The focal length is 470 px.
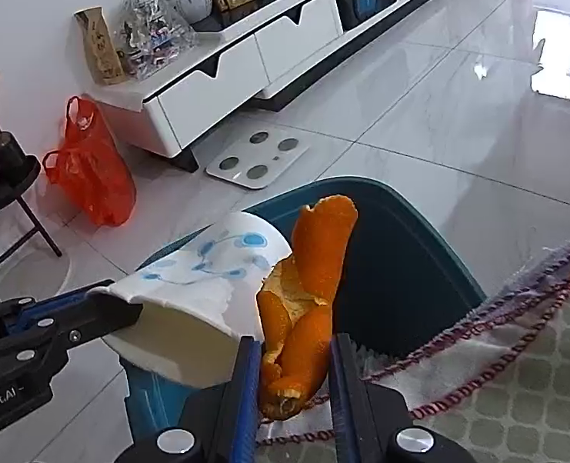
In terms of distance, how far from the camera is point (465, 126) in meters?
1.459

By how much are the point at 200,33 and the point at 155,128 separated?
0.401 metres

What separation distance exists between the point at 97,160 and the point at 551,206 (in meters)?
1.369

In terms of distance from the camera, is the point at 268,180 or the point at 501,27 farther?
the point at 501,27

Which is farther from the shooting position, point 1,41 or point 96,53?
point 96,53

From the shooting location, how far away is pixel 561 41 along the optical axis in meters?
1.737

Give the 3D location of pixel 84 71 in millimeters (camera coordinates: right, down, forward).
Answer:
(-707, -560, 1491)

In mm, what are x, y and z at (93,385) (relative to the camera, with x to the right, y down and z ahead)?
(-497, 400, 1111)

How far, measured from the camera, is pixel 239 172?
1560mm

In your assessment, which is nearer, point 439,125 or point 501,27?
point 439,125

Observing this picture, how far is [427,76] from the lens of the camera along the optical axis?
175.3cm

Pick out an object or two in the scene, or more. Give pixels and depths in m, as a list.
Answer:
- TV cabinet [275, 47]: 1.673 m
- cup [206, 308]: 0.170 m

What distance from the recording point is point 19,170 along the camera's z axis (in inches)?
50.35

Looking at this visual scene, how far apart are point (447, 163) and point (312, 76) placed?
30.44 inches

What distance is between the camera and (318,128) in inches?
64.88

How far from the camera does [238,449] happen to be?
0.078 m

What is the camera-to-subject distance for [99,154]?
4.773ft

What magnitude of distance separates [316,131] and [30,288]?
44.24 inches
